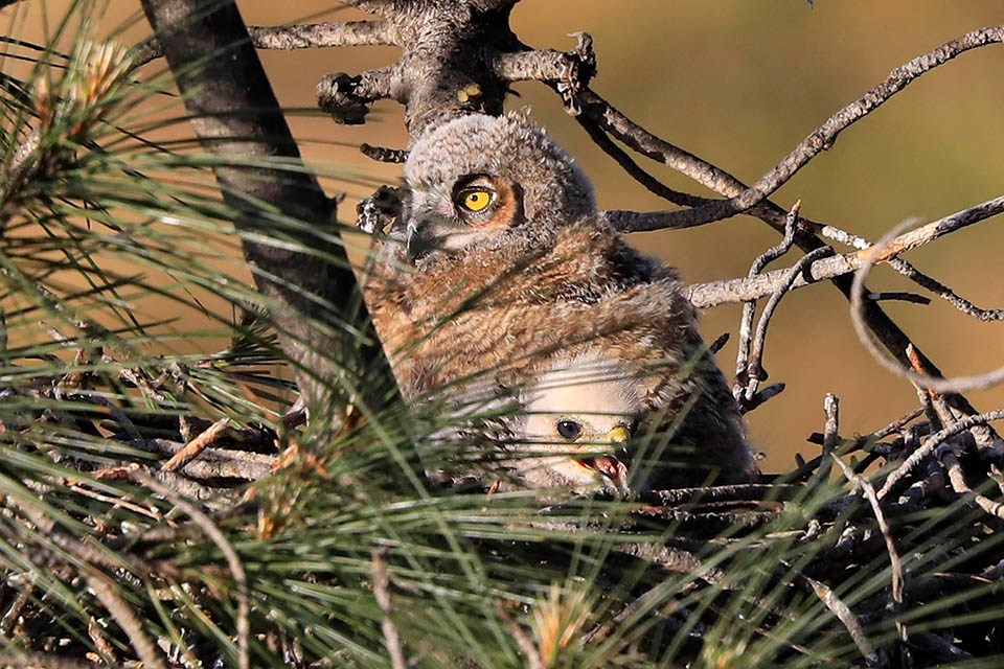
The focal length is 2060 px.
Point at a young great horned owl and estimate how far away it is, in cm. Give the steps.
Location: (541, 294)
Edge pixels: (406, 175), (754, 466)
Span in the image = sqrt((754 - 406)^2 + (466 - 175)^2) = 454 px
True span: about 22.0 cm
Depth = focal length * true span / span in the image = 2060 * 22.0 / 454 = 99.8 cm
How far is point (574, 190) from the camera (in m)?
1.09
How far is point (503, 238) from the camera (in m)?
1.06
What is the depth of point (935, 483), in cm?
94.7
